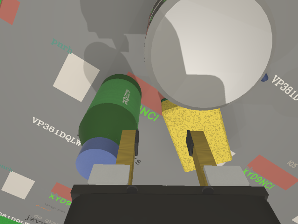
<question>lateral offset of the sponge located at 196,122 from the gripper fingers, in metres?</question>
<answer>I'd say 0.040 metres right.</answer>
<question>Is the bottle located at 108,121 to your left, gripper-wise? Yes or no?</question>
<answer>yes</answer>
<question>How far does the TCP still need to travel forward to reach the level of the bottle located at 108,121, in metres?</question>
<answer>0.012 metres or so.</answer>
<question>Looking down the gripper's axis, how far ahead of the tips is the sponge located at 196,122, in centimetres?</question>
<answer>7.2 centimetres forward.</answer>
